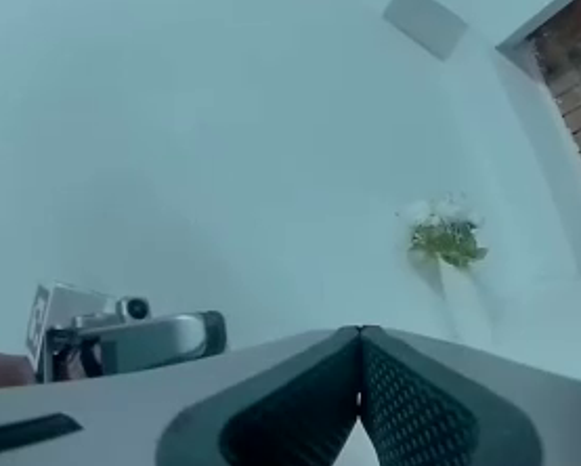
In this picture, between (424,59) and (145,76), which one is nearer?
(145,76)

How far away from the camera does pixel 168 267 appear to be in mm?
555

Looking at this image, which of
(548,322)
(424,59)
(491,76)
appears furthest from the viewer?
(424,59)

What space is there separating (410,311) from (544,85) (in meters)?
0.724

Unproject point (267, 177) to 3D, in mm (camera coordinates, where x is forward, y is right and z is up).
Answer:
(609, -46, 105)

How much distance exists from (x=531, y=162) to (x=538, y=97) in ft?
0.697

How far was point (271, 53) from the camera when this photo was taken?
64.3cm

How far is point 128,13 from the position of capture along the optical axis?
0.575 meters

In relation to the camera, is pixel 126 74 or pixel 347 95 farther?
pixel 347 95

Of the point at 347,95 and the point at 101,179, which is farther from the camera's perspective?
the point at 347,95

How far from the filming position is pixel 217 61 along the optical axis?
0.611 meters

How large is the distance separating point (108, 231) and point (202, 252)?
0.166m

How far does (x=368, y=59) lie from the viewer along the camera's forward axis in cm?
69.7

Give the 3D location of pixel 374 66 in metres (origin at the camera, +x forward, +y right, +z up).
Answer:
(0.699, 0.201, 0.417)

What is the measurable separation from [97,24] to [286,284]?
0.664 meters

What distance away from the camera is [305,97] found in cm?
64.7

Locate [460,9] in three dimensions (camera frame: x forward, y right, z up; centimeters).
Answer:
(62.4, 43.9, 59.1)

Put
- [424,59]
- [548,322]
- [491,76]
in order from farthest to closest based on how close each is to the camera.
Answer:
[424,59] > [491,76] > [548,322]

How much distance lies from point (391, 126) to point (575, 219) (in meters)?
0.533

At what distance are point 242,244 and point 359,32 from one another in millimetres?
608

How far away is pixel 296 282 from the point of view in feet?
1.968

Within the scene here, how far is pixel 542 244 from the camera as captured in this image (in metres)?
0.639

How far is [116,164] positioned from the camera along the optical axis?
0.546 m
